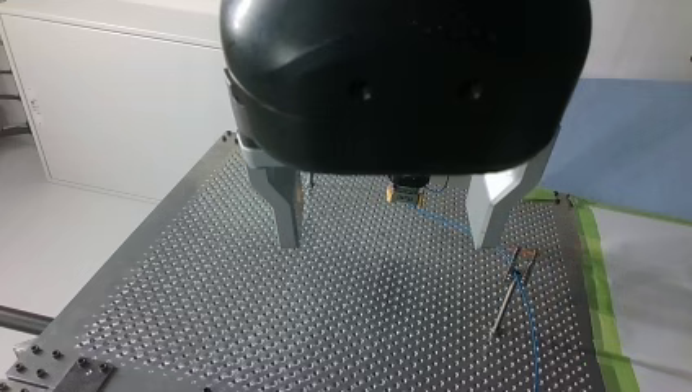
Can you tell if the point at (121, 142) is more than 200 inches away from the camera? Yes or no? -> no
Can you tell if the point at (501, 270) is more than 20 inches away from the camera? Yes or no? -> yes
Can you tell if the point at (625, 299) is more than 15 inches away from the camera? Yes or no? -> yes
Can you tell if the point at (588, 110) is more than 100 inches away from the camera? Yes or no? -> no
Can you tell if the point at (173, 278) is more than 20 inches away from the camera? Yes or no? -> yes
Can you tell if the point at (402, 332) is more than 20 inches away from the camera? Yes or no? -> yes
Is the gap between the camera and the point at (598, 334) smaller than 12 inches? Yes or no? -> no
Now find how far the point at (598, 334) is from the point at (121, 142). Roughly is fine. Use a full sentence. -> The estimated distance from the point at (598, 334) to the point at (121, 142) is 68 inches.
